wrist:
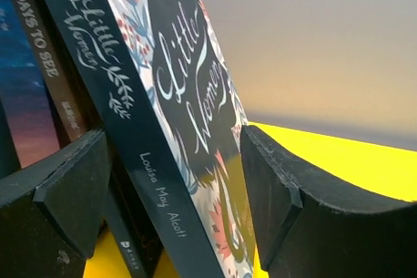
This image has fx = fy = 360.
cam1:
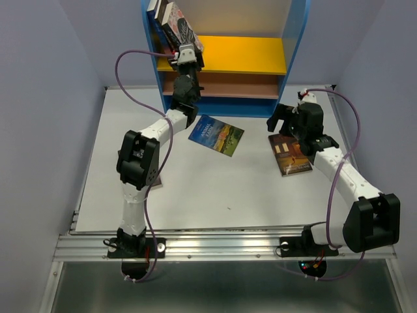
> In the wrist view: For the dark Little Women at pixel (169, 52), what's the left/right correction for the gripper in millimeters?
3 mm to the left
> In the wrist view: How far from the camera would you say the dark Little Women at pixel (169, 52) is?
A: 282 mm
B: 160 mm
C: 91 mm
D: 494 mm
B
